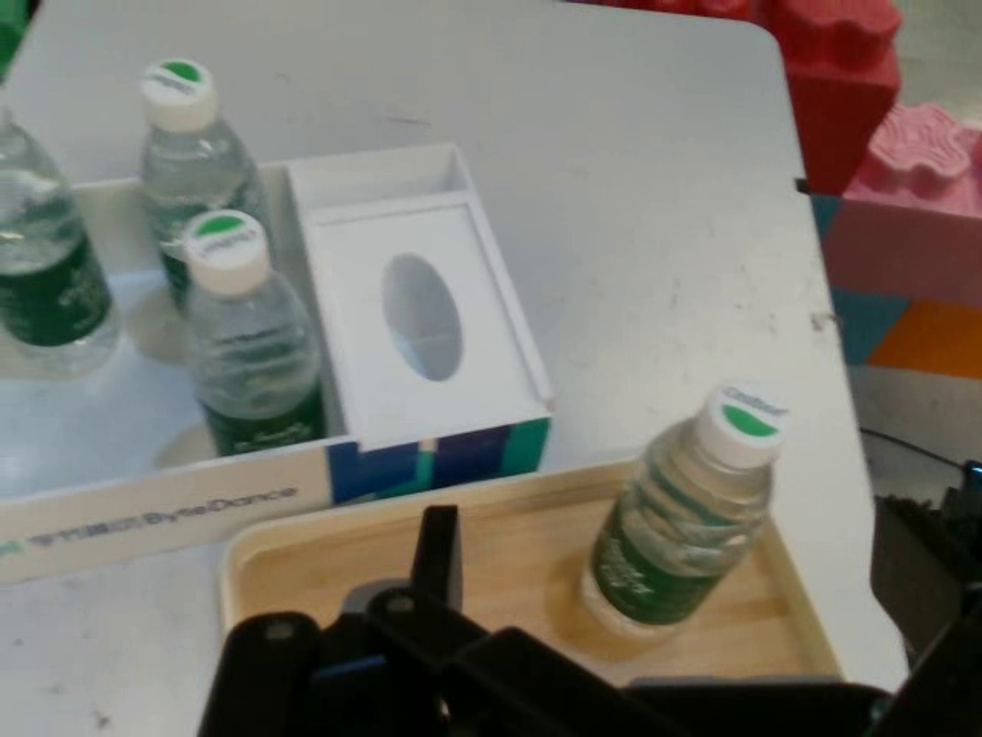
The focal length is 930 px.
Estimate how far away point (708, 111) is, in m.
0.726
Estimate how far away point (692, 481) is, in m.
0.373
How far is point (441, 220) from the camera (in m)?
0.536
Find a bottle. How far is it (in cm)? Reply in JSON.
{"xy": [686, 518], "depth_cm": 38.3}
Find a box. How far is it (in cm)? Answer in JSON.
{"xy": [94, 464], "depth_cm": 51.3}
